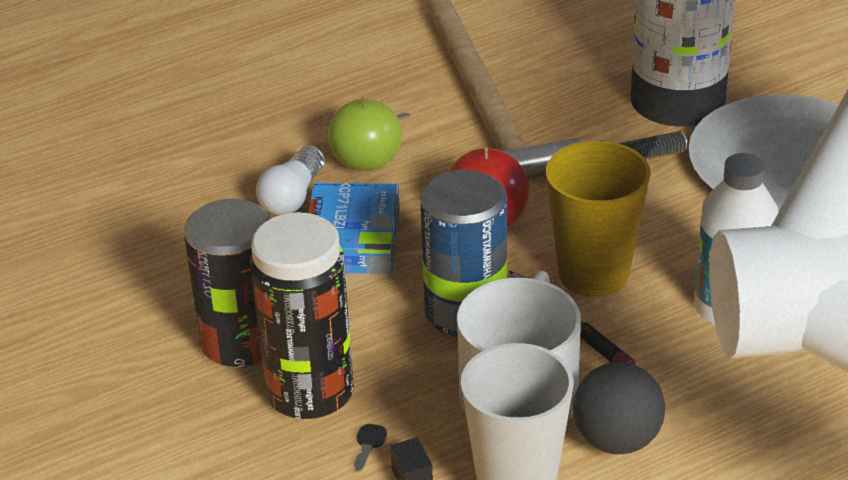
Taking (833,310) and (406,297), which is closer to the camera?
(833,310)

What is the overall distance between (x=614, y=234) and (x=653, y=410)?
0.176 m

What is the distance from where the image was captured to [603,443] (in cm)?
124.3

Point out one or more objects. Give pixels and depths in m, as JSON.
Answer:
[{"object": "can", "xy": [224, 279], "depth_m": 1.294}]

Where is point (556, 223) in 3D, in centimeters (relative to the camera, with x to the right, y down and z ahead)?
(10.5, -1.3, 137.8)

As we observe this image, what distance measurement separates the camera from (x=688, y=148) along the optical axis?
1.564 meters

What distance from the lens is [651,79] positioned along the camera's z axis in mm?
1572

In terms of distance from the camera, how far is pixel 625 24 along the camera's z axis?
1728 millimetres

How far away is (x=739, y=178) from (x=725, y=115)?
0.285 m

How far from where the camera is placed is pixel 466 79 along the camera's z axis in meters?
1.628

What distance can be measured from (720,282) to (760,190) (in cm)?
24.6

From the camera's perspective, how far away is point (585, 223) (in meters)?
1.352

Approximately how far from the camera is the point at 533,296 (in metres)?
1.315

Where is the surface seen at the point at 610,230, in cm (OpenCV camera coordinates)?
(14.5, -0.7, 135.6)

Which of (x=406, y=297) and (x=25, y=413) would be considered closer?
(x=25, y=413)

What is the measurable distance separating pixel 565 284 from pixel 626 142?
17.9 centimetres

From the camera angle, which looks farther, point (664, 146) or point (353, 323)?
point (664, 146)

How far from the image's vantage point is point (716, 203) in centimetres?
132.5
